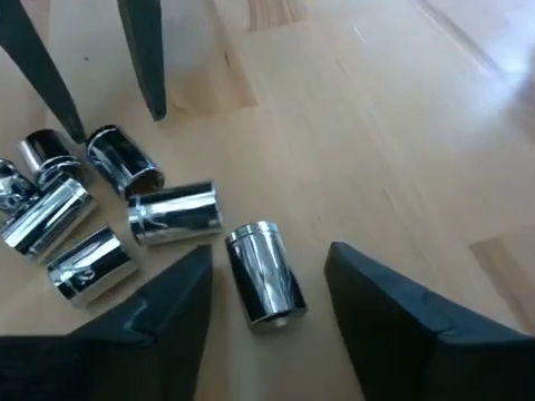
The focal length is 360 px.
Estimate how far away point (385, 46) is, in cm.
15.1
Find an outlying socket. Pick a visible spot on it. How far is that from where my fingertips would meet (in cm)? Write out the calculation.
Where the fingertips would meet: at (284, 259), depth ≈ 10.9 cm
Outlying socket: at (265, 274), depth ≈ 9.5 cm
Forward = object depth − fingertip depth = 9.5 − 10.9 = -1.4 cm
Right of the fingertips ≈ -0.6 cm
Down from the fingertips ≈ 0.2 cm
Straight-line distance = √(forward² + right² + down²) = √((-1.4)² + (-0.6)² + 0.2²) = 1.5 cm
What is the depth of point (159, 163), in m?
0.127
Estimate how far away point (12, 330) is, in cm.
10.0
